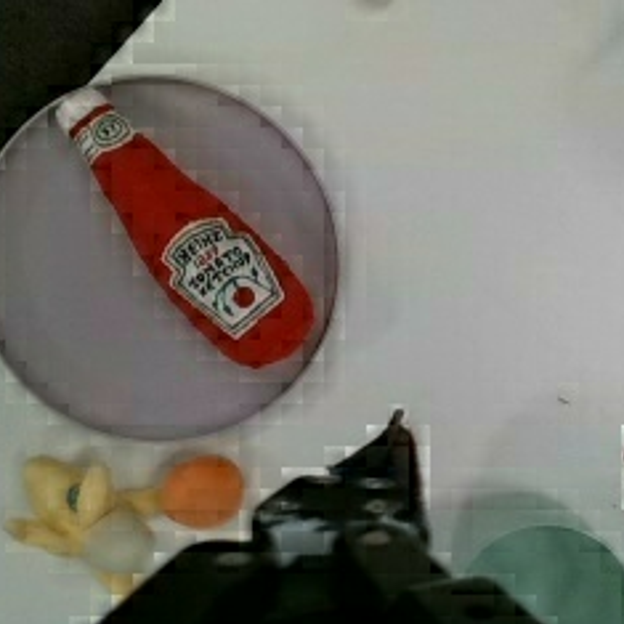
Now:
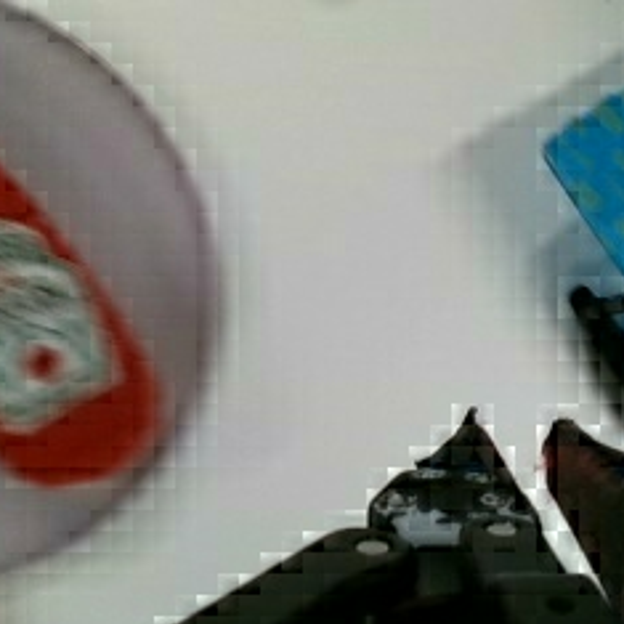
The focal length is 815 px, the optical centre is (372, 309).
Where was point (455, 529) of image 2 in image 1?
on the gripper
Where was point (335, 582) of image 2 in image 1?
on the gripper
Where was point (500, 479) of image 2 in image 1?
on the gripper
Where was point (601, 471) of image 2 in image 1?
on the gripper
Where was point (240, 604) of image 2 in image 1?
on the gripper
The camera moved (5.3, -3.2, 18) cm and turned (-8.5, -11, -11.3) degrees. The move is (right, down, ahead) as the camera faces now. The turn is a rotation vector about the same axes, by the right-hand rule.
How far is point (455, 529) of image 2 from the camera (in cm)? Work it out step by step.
Same point in image 1: it moves with the camera, so can't triangulate
Depth by eye ≈ 11.6 cm
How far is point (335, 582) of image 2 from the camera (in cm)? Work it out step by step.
Same point in image 1: it moves with the camera, so can't triangulate
Depth by eye ≈ 9.7 cm
